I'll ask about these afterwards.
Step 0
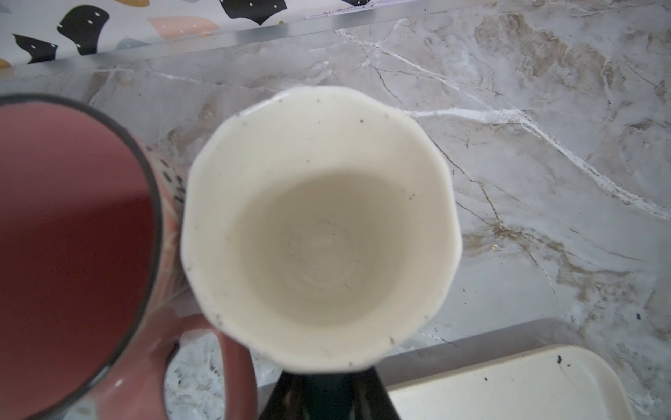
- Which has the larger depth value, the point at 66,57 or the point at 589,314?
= point at 66,57
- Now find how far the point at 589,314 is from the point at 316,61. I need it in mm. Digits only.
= 293
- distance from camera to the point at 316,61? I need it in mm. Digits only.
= 212
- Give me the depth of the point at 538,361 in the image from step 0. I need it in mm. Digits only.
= 168
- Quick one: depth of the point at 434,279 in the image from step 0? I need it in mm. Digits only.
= 69
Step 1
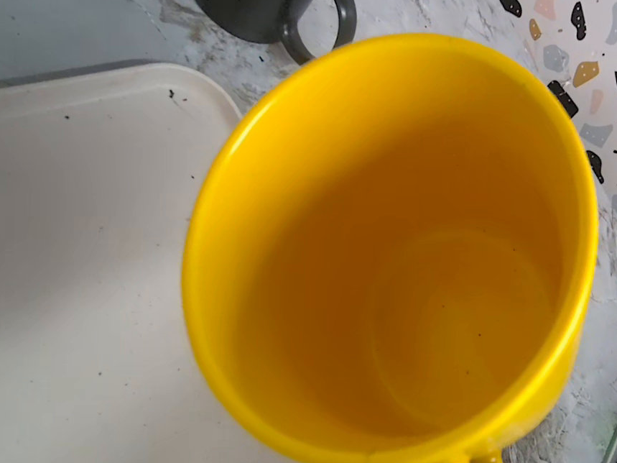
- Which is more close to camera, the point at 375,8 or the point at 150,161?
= point at 150,161
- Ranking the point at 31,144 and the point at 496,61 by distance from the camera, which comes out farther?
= point at 31,144
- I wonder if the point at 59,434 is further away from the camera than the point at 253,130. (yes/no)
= Yes.
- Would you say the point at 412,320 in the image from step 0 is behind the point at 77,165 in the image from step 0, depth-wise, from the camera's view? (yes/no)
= No.
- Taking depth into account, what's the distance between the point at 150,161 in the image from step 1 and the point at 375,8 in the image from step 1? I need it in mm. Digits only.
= 257
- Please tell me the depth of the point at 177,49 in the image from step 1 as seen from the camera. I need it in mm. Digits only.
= 339
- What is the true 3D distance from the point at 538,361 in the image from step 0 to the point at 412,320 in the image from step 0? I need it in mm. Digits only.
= 178
